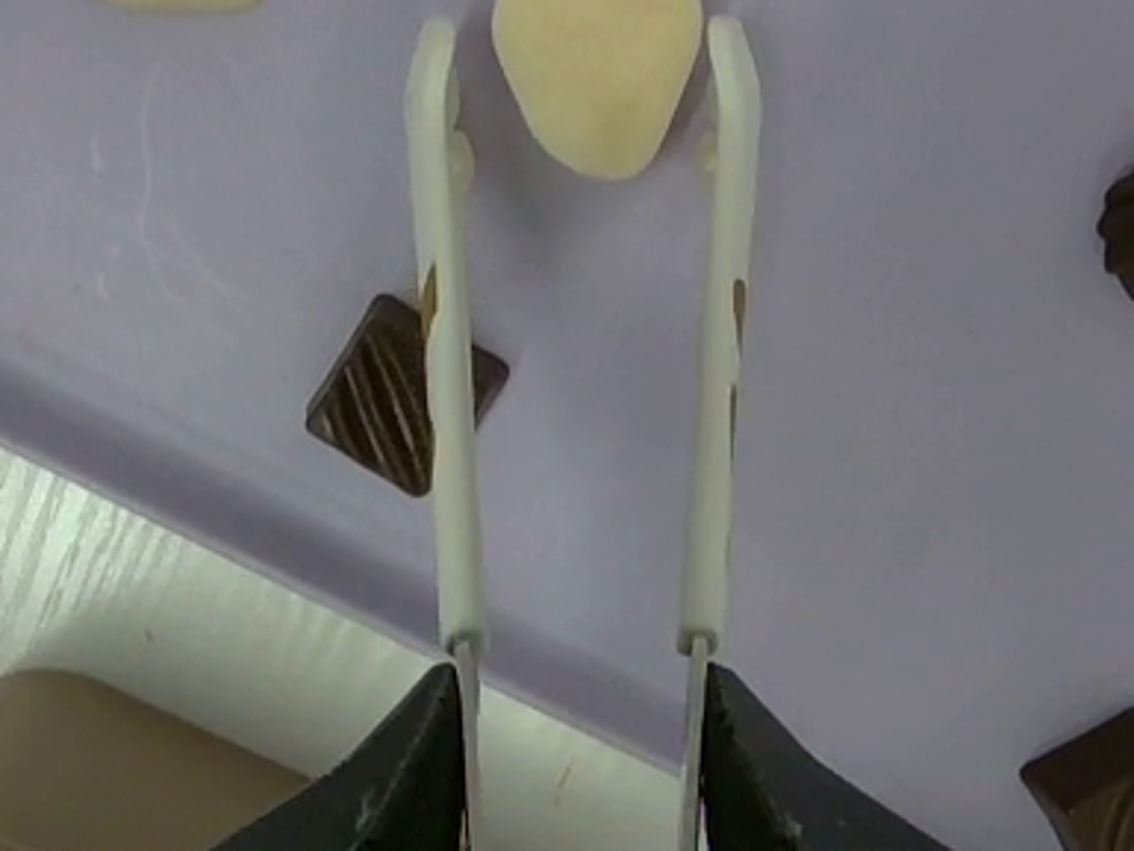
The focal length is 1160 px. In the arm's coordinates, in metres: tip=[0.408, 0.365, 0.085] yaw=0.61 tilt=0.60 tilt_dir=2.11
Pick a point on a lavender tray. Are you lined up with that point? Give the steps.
Lavender tray: at (923, 487)
Spot straight below the gripper: (563, 533)
Offset right in the picture ≈ 0.068 m
Offset up in the picture ≈ 0.008 m
Picture right, in the arm's axes = (cos(yaw), sin(yaw)) = (cos(0.61), sin(0.61)) = (0.820, 0.573)
Picture up, in the arm's axes = (-sin(yaw), cos(yaw)) = (-0.573, 0.820)
Move = offset right × picture right + offset up × picture up = 0.068 × (0.820, 0.573) + 0.008 × (-0.573, 0.820) = (0.051, 0.046) m
New position = tip + move = (0.408, 0.365) + (0.051, 0.046) = (0.459, 0.411) m
Distance to move = √(0.051² + 0.046²) = 0.069 m
Lined up (within 0.02 m)? 0.069 ≥ 0.02, so no
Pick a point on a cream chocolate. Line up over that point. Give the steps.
Cream chocolate: at (599, 54)
Spot straight below the gripper: (563, 533)
Offset right in the picture ≈ 0.006 m
Offset up in the picture ≈ 0.082 m
Picture right, in the arm's axes = (cos(yaw), sin(yaw)) = (cos(0.61), sin(0.61)) = (0.820, 0.573)
Picture up, in the arm's axes = (-sin(yaw), cos(yaw)) = (-0.573, 0.820)
Move = offset right × picture right + offset up × picture up = 0.006 × (0.820, 0.573) + 0.082 × (-0.573, 0.820) = (-0.042, 0.071) m
New position = tip + move = (0.408, 0.365) + (-0.042, 0.071) = (0.366, 0.436) m
Distance to move = √((-0.042)² + 0.071²) = 0.082 m
Lined up to begin with (within 0.02 m)? 0.082 ≥ 0.02, so no
